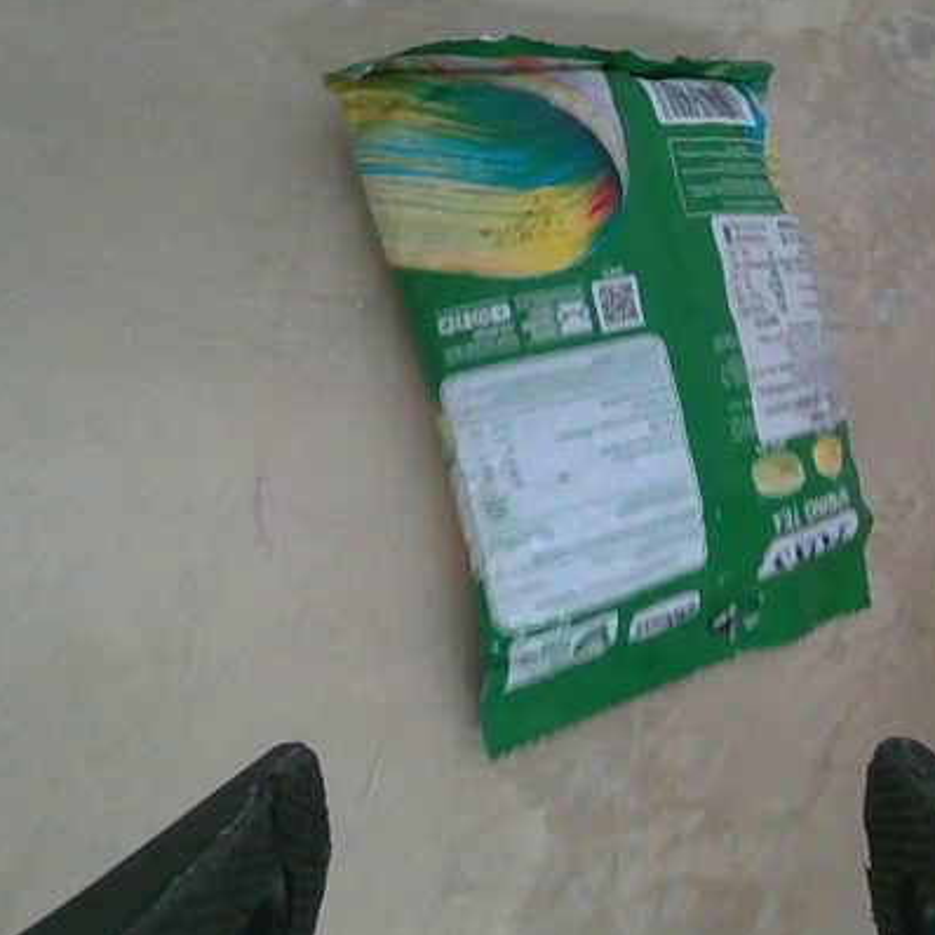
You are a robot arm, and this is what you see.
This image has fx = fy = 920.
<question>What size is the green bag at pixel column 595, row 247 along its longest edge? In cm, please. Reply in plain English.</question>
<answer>That's around 16.2 cm.</answer>
